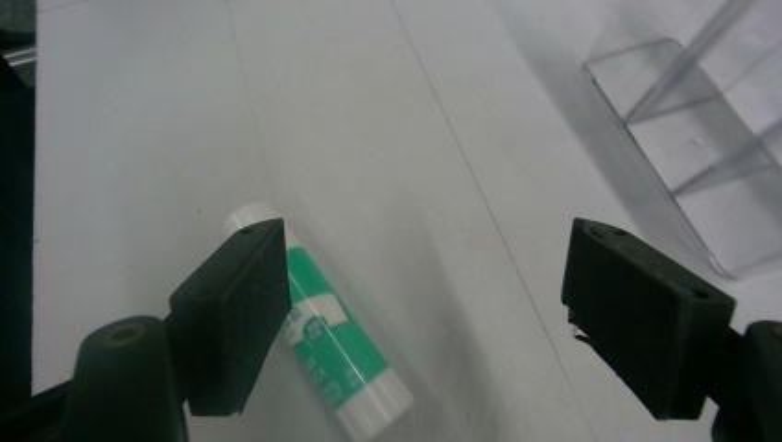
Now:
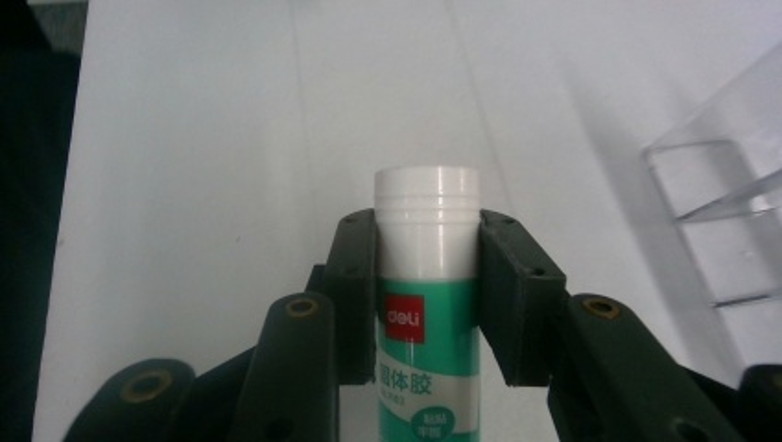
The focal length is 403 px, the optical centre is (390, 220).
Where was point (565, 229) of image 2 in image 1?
[512, 149]
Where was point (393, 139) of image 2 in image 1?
[335, 95]
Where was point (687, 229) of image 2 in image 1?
[635, 129]
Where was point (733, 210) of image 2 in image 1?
[676, 101]
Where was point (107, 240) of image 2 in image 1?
[79, 231]
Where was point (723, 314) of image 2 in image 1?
[681, 202]
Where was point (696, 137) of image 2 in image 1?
[635, 41]
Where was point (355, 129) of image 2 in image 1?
[297, 94]
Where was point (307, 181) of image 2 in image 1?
[257, 148]
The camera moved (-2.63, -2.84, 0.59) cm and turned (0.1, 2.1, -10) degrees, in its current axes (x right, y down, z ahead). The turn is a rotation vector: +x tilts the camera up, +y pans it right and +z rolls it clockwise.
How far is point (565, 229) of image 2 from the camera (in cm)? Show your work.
In image 1: (512, 149)
Lens distortion: small
Corrected for the turn = (512, 149) rotated by (-0.1, -2.1, 10) degrees = (506, 171)
Disparity in x = 506 - 565 = -59 px
Pixels from centre = 506 - 390 = 116 px
Depth = (focal length × move right - pixels from centre × move ahead) / disparity = (403 × (-2.63) - 116 × 0.59) / (-59) = (-1059.89 - 68.44) / (-59) = -1128.33 / (-59) = 19.1 cm
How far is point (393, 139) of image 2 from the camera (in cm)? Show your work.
In image 1: (335, 95)
Lens distortion: small
Corrected for the turn = (335, 95) rotated by (-0.1, -2.1, 10) degrees = (343, 86)
Disparity in y = 86 - 139 = -53 px
Pixels from centre = 86 - 220 = -134 px
Depth = (focal length × move down - pixels from centre × move ahead) / disparity = (403 × (-2.84) - (-134) × 0.59) / (-53) = (-1144.52 - (-79.06)) / (-53) = -1065.46 / (-53) = 20.1 cm
